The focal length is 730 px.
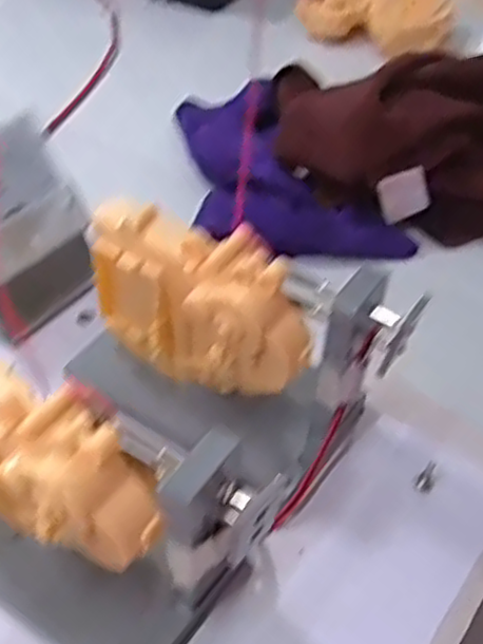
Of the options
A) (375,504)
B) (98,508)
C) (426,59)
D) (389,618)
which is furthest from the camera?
(426,59)

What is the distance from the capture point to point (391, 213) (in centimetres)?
53.1

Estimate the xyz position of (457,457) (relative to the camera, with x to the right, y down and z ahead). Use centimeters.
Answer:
(9.4, 6.0, 31.3)

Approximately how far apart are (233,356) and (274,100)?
0.382 meters

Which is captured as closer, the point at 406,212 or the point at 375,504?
the point at 375,504

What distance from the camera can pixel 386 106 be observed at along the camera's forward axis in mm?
517

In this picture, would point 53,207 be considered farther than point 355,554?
Yes

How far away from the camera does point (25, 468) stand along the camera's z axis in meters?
0.215

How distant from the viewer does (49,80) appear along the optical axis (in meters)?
0.690

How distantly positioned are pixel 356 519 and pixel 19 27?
2.012 ft

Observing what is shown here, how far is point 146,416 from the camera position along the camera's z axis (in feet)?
1.042

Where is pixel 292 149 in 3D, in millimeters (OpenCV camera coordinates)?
(36, -114, 537)

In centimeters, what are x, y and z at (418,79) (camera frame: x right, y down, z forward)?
(11.9, -15.7, 52.8)

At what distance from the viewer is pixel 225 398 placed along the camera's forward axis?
321 millimetres

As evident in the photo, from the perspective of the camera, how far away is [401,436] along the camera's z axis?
0.321 meters

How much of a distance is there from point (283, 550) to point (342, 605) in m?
0.032

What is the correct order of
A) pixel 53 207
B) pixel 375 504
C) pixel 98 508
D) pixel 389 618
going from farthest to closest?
1. pixel 53 207
2. pixel 375 504
3. pixel 389 618
4. pixel 98 508

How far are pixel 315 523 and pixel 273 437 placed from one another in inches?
1.62

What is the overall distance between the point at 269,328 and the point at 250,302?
0.013m

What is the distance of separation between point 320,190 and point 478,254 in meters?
0.119

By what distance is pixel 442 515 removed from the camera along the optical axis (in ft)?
0.957

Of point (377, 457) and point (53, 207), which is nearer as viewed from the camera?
point (377, 457)

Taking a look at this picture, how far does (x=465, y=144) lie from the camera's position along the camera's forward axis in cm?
53.3
